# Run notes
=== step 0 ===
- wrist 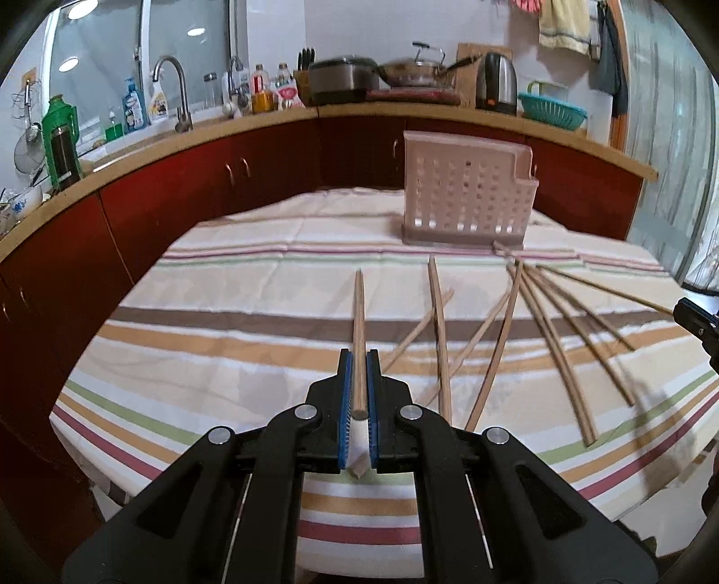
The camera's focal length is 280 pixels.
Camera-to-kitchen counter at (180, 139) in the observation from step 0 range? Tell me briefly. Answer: About 0.515 m.
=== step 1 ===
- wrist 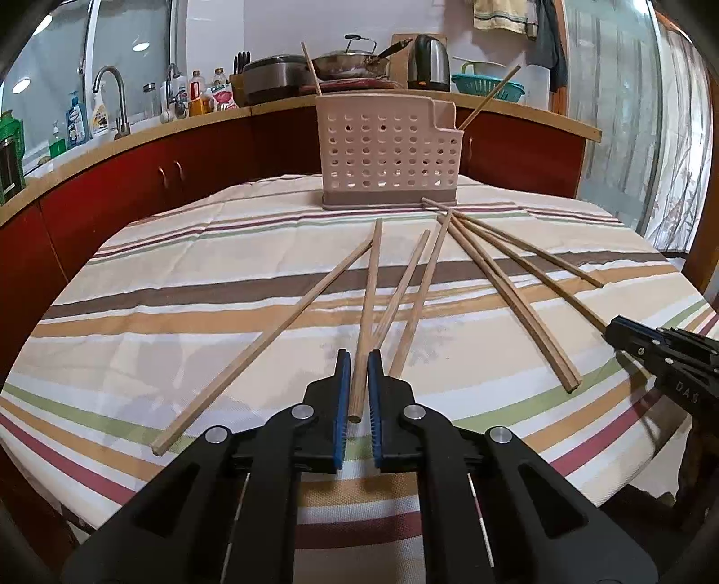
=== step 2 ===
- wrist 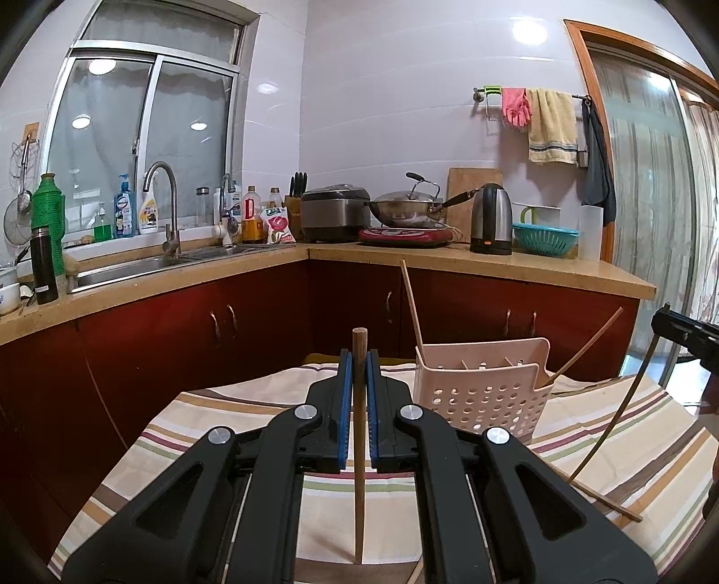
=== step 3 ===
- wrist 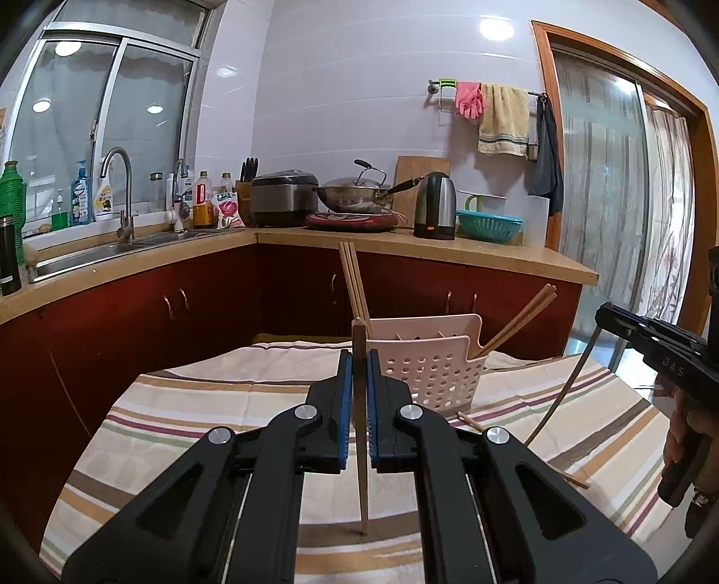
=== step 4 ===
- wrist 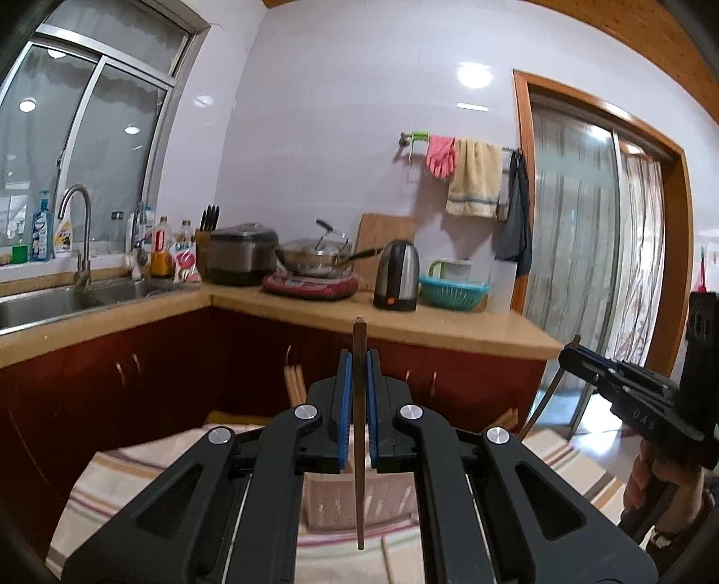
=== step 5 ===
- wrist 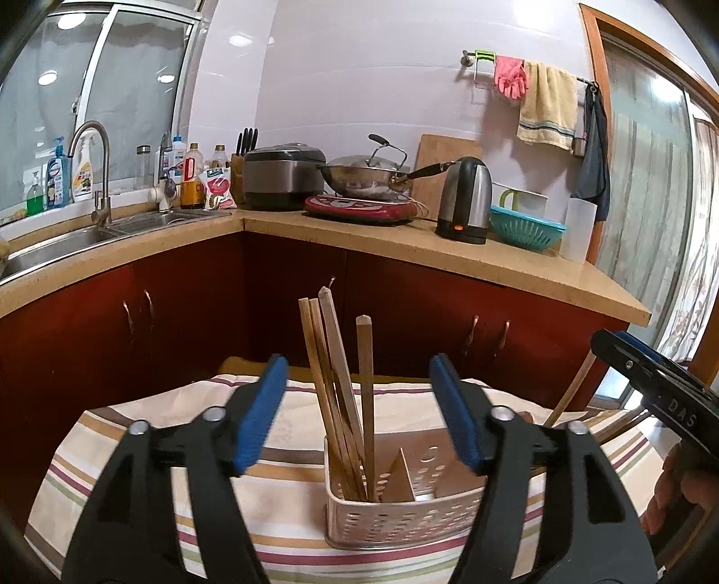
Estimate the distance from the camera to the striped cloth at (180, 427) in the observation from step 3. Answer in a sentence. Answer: The camera is 0.304 m from the striped cloth at (180, 427) in the observation from step 3.
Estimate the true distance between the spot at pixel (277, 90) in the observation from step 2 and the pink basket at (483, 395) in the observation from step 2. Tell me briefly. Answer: Looks like 1.872 m.
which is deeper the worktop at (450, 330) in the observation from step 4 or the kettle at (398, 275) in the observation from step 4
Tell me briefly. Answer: The kettle is more distant.
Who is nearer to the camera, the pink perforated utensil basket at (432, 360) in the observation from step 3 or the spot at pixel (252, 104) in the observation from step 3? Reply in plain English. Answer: Closer: the pink perforated utensil basket at (432, 360) in the observation from step 3
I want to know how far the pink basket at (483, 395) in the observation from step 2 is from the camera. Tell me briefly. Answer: Estimated at 0.268 m.
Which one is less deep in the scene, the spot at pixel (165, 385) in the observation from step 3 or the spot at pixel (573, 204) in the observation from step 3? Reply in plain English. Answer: The spot at pixel (165, 385) in the observation from step 3, it seems.
